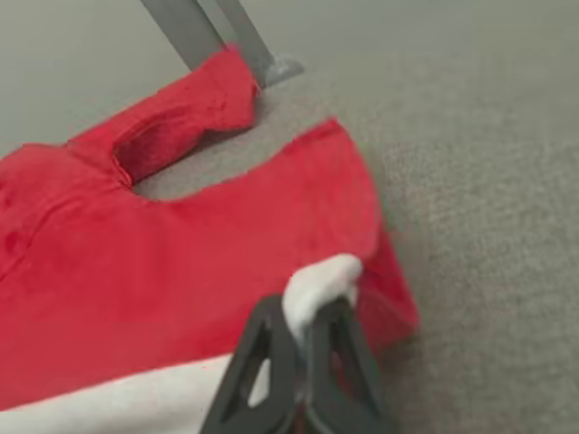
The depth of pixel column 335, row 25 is 58cm.
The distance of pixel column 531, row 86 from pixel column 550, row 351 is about 11cm.
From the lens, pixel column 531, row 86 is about 23cm away.
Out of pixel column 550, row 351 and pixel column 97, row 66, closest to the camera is pixel column 550, row 351.
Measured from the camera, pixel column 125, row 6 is 59cm away.
